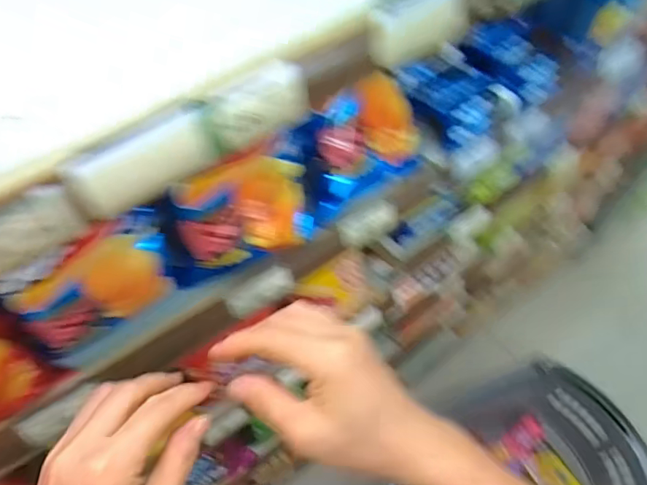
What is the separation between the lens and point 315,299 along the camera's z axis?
0.63 meters

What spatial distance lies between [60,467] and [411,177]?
395 millimetres

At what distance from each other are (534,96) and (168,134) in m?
0.44

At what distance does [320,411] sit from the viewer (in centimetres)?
27.1

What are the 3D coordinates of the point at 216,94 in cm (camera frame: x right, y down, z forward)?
(-6.2, -8.6, 28.9)

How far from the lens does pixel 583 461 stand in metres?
1.10

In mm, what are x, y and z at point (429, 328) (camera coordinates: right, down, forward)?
(231, 187, 1095)

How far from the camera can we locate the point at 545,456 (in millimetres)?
1173

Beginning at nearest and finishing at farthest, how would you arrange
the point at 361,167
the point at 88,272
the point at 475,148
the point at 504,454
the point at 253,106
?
the point at 253,106 < the point at 88,272 < the point at 361,167 < the point at 475,148 < the point at 504,454

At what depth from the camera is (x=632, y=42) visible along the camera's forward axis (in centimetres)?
65.0

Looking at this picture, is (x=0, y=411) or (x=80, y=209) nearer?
(x=80, y=209)

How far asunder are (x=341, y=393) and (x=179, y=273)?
0.680 ft

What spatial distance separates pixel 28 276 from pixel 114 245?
0.06m

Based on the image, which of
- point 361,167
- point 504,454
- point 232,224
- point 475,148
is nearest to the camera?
point 232,224

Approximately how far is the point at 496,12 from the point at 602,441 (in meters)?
0.99

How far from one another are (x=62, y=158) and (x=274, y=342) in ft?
0.49

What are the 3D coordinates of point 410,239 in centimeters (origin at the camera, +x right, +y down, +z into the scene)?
(12.2, -0.4, 71.4)

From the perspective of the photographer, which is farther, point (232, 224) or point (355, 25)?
point (232, 224)

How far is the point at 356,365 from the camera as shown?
0.895 feet

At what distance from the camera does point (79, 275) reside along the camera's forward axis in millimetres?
348

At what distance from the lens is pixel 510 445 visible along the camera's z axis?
4.012 ft

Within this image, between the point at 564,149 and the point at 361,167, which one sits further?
the point at 564,149

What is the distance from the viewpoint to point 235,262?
41.8cm
